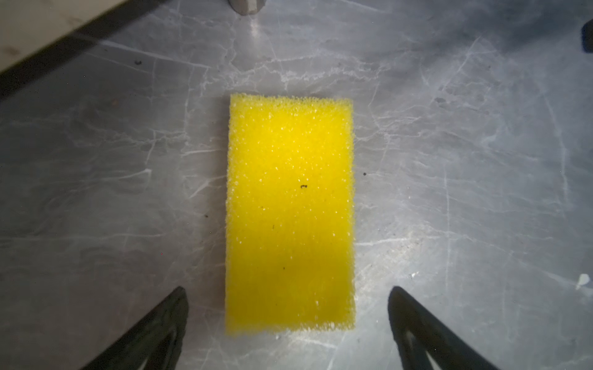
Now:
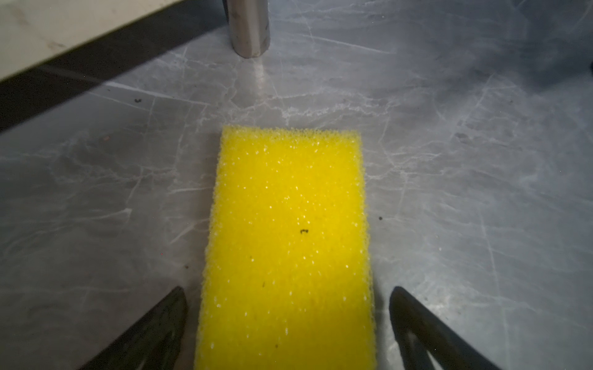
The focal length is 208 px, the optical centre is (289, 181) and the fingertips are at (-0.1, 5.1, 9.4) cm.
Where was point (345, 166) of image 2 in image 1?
[338, 132]
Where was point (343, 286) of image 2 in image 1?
[333, 226]
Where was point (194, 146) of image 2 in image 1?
[200, 110]
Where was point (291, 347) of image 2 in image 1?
[295, 268]
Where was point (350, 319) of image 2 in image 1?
[338, 249]
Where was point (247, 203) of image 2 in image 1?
[257, 164]
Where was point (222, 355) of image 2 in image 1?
[245, 275]
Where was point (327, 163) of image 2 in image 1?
[323, 129]
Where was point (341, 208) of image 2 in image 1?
[334, 168]
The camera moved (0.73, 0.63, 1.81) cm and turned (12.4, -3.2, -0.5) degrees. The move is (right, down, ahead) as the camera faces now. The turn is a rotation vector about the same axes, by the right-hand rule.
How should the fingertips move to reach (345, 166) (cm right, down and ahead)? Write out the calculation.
Match in image 1: (338, 132)
Lens distortion: small, but non-square pixels can throw off triangulation
Depth: about 9.8 cm
Right of the camera = (x - centre x) * depth / focal length = (345 - 289) * 9.8 / 208 = 2.6 cm
Down from the camera = (y - centre y) * depth / focal length = (166 - 181) * 9.8 / 208 = -0.7 cm
Offset = (right, down, depth) - fingertips = (2.6, -0.7, 9.8) - (-0.1, 5.1, 9.4) = (2.7, -5.8, 0.4) cm
If I closed now, would that point be between the fingertips? no
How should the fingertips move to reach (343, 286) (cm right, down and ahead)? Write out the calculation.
Match in image 1: (333, 226)
Lens distortion: small
Corrected for the turn = (333, 226) rotated by (-12.4, 3.2, 0.5) degrees = (349, 278)
Parallax in y = 278 - 286 = -8 px, too small to triangulate
Depth: about 8.4 cm
Right of the camera: about 2.2 cm
Down from the camera: about 4.0 cm
Offset = (right, down, depth) - fingertips = (2.2, 4.0, 8.4) - (-0.1, 5.1, 9.4) = (2.3, -1.1, -1.0) cm
If I closed now, would that point be between the fingertips? maybe
